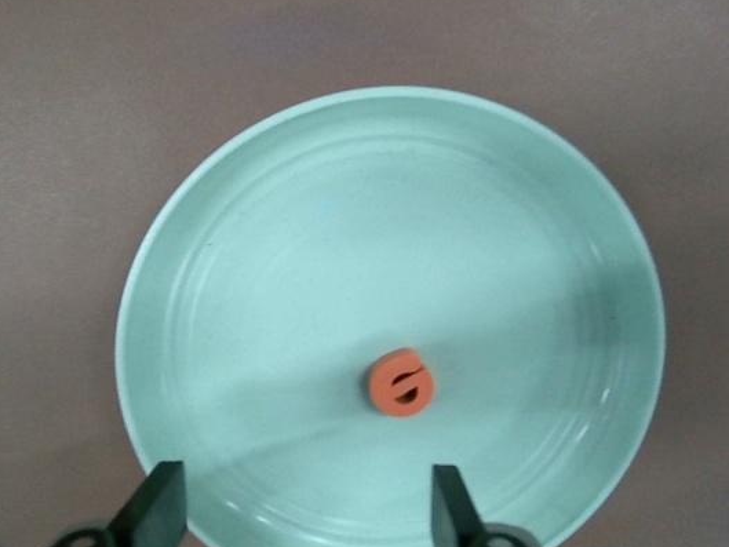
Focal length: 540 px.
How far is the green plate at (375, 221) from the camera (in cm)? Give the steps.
Physical span ≈ 19.5 cm
Edges: (133, 440), (644, 241)
Span in the image = sqrt((644 - 133)^2 + (440 - 241)^2) = 548 px
Distance from the camera = focal length * physical span / span in the image = 540 * 19.5 / 548 = 19.2 cm
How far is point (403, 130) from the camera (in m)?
0.185
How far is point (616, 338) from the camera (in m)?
0.203
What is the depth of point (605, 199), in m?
0.182
